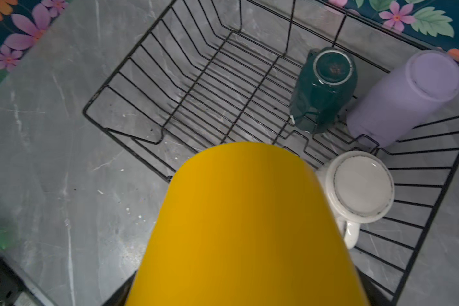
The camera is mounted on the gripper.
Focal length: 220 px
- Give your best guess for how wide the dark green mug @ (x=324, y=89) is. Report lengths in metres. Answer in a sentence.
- The physical width of the dark green mug @ (x=324, y=89) comes out to 0.070 m.
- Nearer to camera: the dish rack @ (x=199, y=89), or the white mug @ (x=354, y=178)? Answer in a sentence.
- In the comparison between the dish rack @ (x=199, y=89) and the white mug @ (x=354, y=178), the closer to the camera is the white mug.
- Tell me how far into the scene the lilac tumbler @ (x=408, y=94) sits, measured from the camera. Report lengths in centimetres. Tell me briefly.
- The depth of the lilac tumbler @ (x=408, y=94) is 24.4 cm.
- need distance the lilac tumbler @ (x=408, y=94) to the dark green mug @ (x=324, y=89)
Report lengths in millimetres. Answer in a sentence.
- The direct distance between the lilac tumbler @ (x=408, y=94) and the dark green mug @ (x=324, y=89) works out to 90 mm.
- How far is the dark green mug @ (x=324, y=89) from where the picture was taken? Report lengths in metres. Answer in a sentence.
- The camera sees the dark green mug @ (x=324, y=89) at a depth of 0.265 m.
